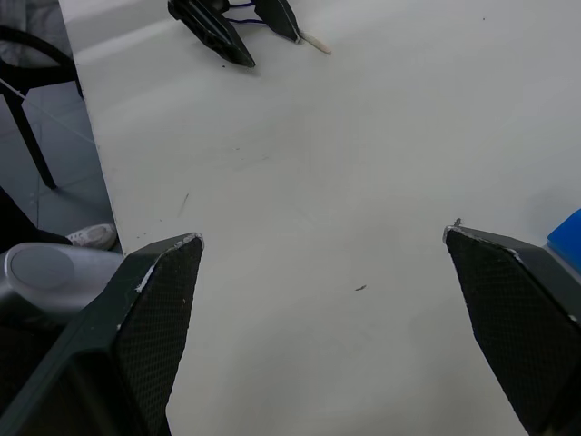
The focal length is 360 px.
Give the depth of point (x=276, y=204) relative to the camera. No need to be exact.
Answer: 20 cm.
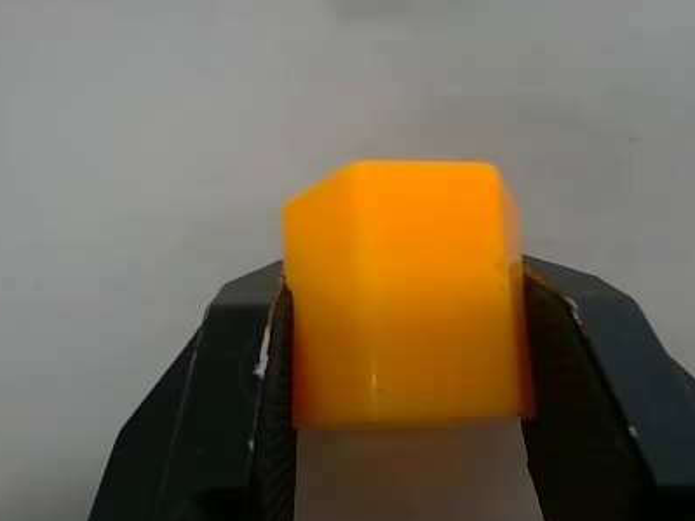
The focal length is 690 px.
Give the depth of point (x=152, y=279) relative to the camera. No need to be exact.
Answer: 10 cm.
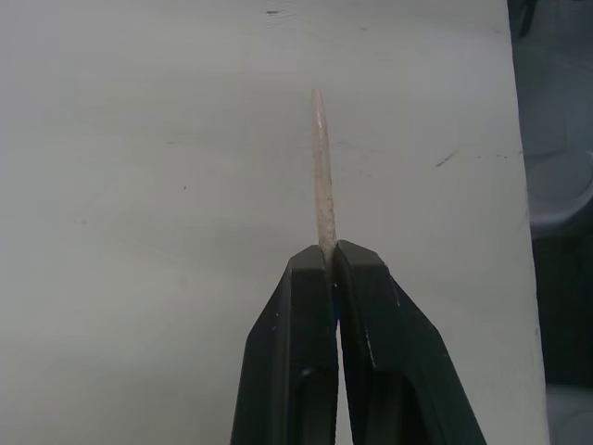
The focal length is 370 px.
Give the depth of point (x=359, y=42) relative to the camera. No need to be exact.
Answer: 23 cm.
